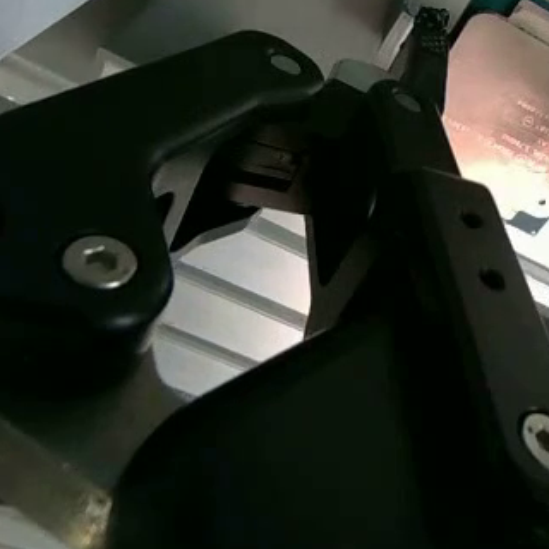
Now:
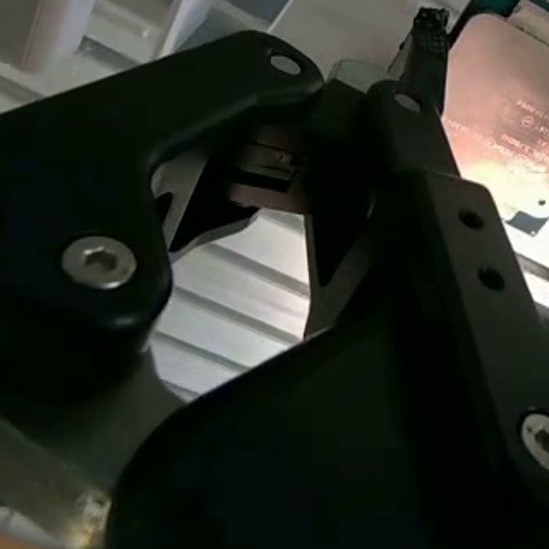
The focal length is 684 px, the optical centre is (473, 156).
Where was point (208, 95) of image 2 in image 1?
on the gripper
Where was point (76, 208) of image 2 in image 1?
on the gripper
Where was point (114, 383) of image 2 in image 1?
on the gripper
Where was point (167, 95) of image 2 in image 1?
on the gripper
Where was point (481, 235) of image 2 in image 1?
on the gripper
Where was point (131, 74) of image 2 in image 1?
on the gripper
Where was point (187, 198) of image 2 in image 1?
on the gripper
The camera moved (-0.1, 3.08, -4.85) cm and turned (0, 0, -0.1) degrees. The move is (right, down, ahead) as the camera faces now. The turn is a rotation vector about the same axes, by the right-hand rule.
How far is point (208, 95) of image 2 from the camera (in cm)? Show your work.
Match in image 1: it moves with the camera, so can't triangulate
Depth ≈ 9.2 cm
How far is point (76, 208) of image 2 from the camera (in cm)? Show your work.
Match in image 1: it moves with the camera, so can't triangulate
Depth ≈ 6.8 cm
